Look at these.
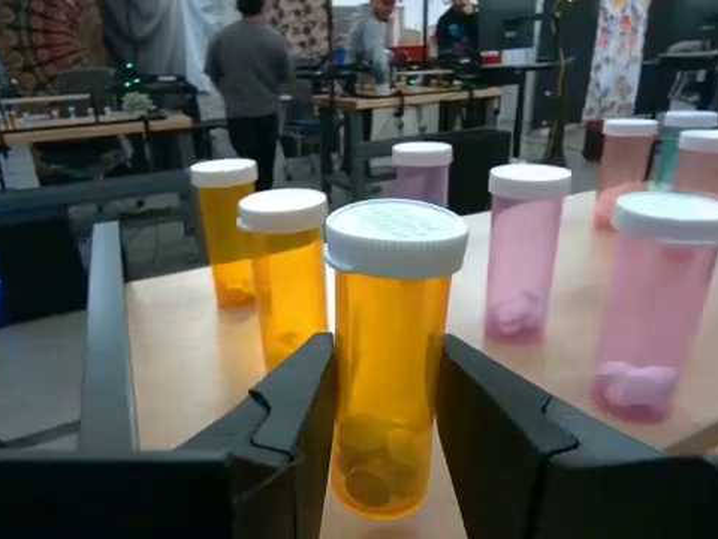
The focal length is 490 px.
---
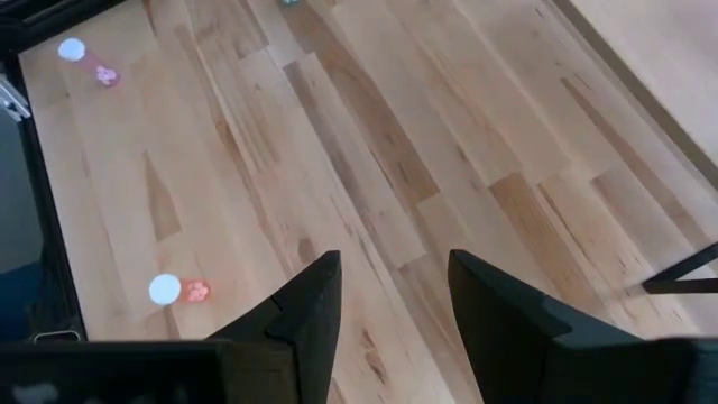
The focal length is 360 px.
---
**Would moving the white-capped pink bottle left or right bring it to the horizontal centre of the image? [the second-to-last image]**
left

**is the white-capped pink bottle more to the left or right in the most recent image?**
left

